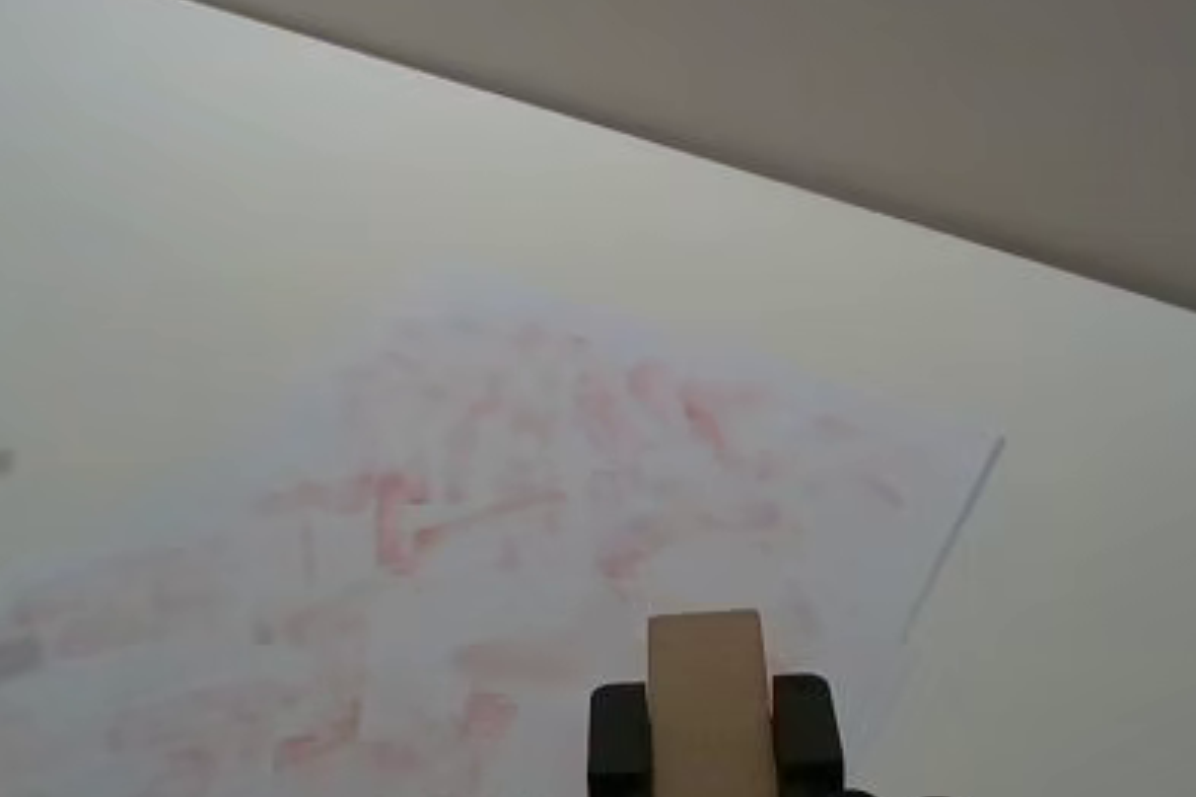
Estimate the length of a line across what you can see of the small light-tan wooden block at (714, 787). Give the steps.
Physical span ≈ 1.6 cm
Opposite edges: (652, 792), (777, 782)
Apparent span = √((777 − 652)² + (792 − 782)²) = 125 px
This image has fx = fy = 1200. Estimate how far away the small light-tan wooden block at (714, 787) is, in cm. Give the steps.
Depth = focal length × physical span ÷ apparent span = 1200 × 1.6 ÷ 125 = 15.4 cm
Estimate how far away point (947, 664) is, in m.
0.298
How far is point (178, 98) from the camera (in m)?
0.548
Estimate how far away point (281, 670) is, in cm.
28.9
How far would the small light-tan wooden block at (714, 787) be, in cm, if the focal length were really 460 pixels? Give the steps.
Depth = focal length × physical span ÷ apparent span = 460 × 1.6 ÷ 125 = 5.9 cm
